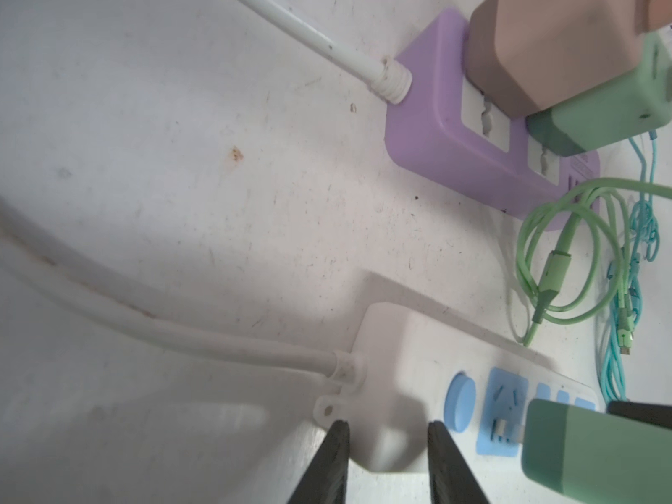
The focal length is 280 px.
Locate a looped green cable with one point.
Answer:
[560,261]

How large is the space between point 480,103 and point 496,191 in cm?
4.7

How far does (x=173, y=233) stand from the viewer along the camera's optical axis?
0.09m

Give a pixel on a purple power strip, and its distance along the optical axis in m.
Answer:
(451, 143), 0.108 m

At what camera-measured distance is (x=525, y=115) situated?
119 mm

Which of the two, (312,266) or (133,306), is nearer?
(133,306)

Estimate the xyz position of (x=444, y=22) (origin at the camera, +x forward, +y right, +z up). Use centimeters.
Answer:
(10.6, 4.1, 7.9)

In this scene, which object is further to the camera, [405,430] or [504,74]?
[504,74]

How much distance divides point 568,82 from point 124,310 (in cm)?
16.2

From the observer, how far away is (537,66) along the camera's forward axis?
9.5 centimetres

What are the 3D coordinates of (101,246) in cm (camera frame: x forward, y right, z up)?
(8.4, -5.9, 0.0)

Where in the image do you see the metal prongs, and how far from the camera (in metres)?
(504, 426), 0.100 metres

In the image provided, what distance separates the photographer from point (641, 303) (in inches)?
9.79

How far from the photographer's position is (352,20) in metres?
0.12

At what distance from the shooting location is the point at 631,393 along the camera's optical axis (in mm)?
261

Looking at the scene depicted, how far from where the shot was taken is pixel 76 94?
0.09 m

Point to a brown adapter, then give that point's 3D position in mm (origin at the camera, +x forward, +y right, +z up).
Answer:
(560, 53), at (88, 75, 62)

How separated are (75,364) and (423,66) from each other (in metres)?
0.14

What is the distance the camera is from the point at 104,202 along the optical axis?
0.09 meters

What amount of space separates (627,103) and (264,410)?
6.90 inches
